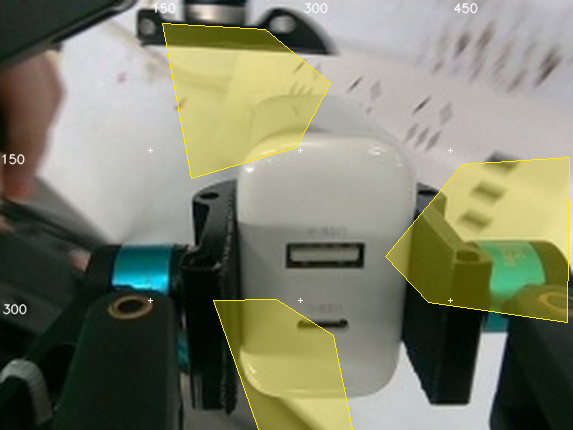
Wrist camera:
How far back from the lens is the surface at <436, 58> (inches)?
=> Approximately 11.2 inches.
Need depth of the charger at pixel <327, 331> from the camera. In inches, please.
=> Approximately 4.1 inches.
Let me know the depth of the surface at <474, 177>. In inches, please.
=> Approximately 9.4 inches.
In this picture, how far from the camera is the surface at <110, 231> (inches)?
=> Approximately 18.9 inches.
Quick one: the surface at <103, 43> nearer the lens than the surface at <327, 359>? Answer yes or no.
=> No.
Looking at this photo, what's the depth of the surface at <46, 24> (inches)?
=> Approximately 4.3 inches.
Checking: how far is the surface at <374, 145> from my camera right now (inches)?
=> Approximately 3.6 inches.
